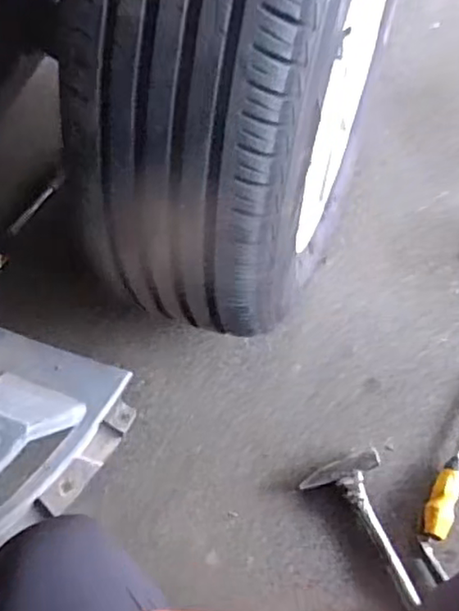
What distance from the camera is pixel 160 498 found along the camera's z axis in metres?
0.857

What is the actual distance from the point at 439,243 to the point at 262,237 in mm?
536

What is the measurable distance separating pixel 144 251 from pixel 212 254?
73 mm

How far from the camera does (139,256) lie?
0.616 metres

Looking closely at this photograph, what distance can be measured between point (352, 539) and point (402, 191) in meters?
0.597

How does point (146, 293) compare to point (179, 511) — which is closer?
point (146, 293)

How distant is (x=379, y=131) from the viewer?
3.836 ft

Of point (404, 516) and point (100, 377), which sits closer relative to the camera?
point (100, 377)

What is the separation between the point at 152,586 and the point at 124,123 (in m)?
0.393

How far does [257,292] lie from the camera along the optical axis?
2.008 feet

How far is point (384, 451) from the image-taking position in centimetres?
87.9

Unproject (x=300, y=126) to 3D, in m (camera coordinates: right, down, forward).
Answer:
(0.053, -0.135, 0.506)

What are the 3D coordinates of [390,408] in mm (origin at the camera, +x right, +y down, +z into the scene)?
(228, 151, 899)

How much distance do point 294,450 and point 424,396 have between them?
20.5 centimetres

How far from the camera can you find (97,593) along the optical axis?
48.5 cm

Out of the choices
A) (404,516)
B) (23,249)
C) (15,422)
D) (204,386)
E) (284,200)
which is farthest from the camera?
(23,249)

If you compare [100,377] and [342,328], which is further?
[342,328]

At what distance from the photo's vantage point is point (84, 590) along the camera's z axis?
483 mm

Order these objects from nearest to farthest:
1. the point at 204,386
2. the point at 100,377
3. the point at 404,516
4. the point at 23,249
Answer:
the point at 100,377, the point at 404,516, the point at 204,386, the point at 23,249

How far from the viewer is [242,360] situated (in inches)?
37.30

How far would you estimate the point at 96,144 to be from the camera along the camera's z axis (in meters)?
0.533

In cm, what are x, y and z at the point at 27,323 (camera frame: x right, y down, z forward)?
(-33.6, 3.5, 102.7)

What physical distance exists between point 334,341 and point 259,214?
1.513 ft
